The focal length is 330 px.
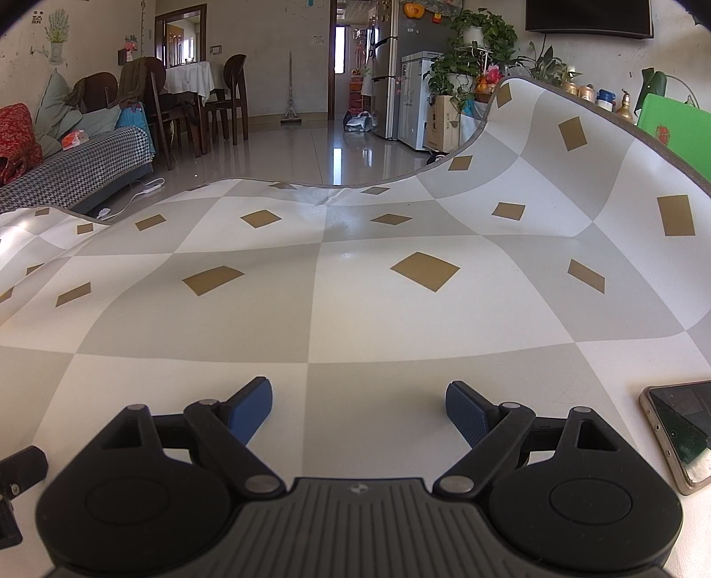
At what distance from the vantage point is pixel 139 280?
26.9cm

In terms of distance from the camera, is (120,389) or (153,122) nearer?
(120,389)

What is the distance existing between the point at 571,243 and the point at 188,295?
0.41 meters

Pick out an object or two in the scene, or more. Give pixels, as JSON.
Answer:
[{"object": "phone", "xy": [680, 433]}]

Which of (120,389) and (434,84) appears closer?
(120,389)

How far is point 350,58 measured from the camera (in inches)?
145.73

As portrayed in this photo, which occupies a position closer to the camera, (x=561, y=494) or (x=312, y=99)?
(x=561, y=494)

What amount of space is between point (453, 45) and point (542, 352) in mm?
2265

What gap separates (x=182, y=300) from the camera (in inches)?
8.79

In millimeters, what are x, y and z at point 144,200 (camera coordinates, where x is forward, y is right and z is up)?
(1326, -1054, 536)

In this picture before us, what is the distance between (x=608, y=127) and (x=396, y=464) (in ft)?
1.45

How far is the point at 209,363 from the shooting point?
0.18m

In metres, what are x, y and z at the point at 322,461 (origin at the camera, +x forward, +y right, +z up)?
(0.136, -0.016, -0.068)

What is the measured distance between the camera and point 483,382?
17.0 centimetres

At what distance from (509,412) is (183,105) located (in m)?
2.60

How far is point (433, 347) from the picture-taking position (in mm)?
193

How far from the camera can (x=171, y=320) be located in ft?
0.67

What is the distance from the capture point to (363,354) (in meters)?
0.19
